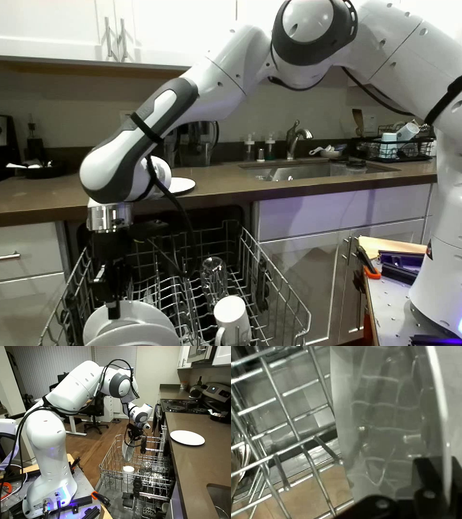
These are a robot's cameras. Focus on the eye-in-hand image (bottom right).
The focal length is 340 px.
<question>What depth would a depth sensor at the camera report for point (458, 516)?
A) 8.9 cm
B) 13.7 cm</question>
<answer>B) 13.7 cm</answer>
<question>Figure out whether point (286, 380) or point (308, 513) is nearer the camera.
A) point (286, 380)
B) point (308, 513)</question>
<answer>A) point (286, 380)</answer>
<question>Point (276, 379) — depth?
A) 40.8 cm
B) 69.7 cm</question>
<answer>B) 69.7 cm</answer>
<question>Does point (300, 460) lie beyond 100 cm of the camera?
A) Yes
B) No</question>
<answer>B) No</answer>
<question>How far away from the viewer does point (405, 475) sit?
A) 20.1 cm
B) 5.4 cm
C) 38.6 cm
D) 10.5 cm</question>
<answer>A) 20.1 cm</answer>
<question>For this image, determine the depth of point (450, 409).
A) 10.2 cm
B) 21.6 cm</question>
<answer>B) 21.6 cm</answer>
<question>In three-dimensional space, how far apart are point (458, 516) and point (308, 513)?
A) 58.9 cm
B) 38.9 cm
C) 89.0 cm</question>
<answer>C) 89.0 cm</answer>
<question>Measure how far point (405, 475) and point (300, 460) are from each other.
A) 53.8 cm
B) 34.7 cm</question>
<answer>A) 53.8 cm</answer>
